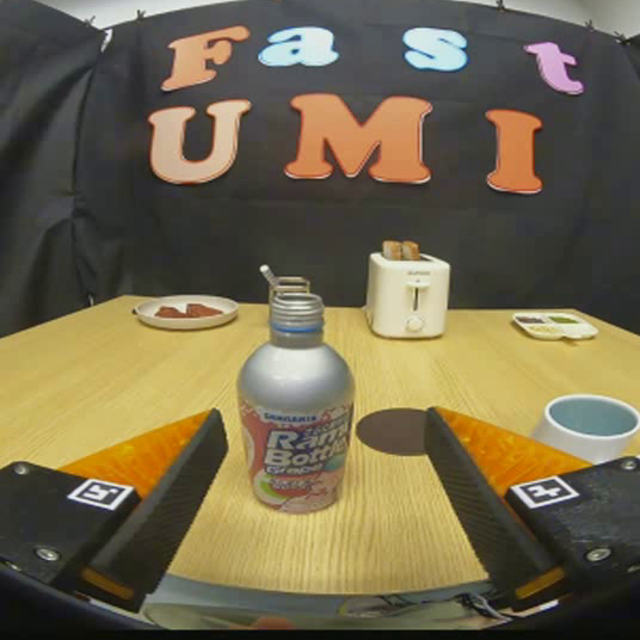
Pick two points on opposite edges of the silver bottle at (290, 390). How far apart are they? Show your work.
Actual size ≈ 6.1 cm
Endpoints: (237, 387), (354, 395)
Size in the image = √((354 − 237)² + (395 − 387)²) = 117 px
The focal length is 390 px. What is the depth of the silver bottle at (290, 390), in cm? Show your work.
Distance from the camera = focal length × actual size ÷ size in the image = 390 × 6.1 ÷ 117 = 20.3 cm
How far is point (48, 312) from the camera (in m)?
0.862
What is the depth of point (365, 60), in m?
0.769
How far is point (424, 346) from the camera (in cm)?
55.8
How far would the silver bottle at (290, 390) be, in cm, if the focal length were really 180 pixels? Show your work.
Distance from the camera = focal length × actual size ÷ size in the image = 180 × 6.1 ÷ 117 = 9.4 cm
